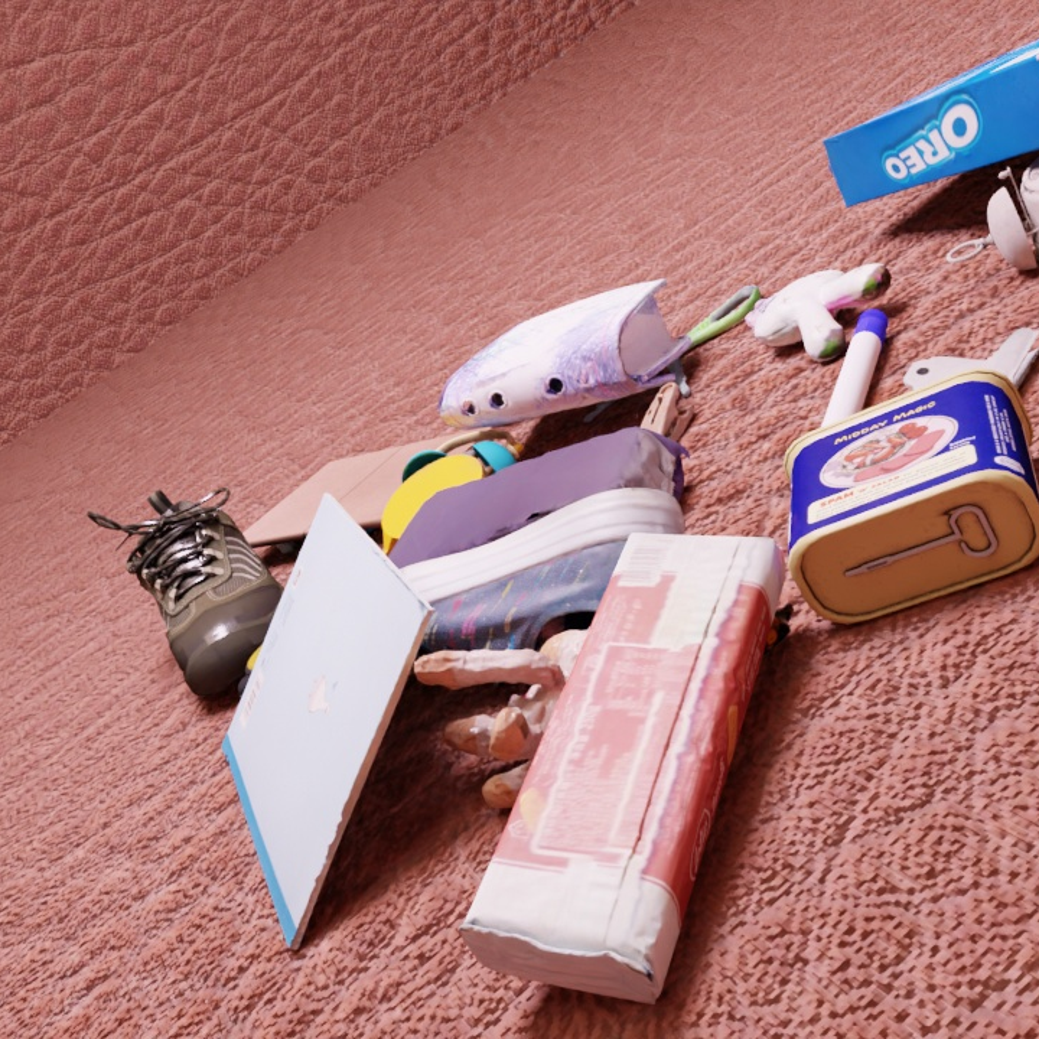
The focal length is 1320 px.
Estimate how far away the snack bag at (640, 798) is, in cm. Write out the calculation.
Edge pixels: (699, 534), (557, 987)
Real span ≈ 19.9 cm
Apparent span = √((699 - 557)² + (987 - 534)²) = 475 px
Depth = focal length × real span / apparent span = 1320 × 19.9 / 475 = 55.3 cm
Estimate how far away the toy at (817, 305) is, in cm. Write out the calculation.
Edge pixels: (758, 339), (887, 266)
Real span ≈ 10.0 cm
Apparent span = √((887 - 758)² + (339 - 266)²) = 148 px
Depth = focal length × real span / apparent span = 1320 × 10.0 / 148 = 89.2 cm
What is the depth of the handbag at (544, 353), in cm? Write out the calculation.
Edge pixels: (438, 403), (679, 339)
Real span ≈ 18.2 cm
Apparent span = √((679 - 438)² + (403 - 339)²) = 249 px
Depth = focal length × real span / apparent span = 1320 × 18.2 / 249 = 96.5 cm
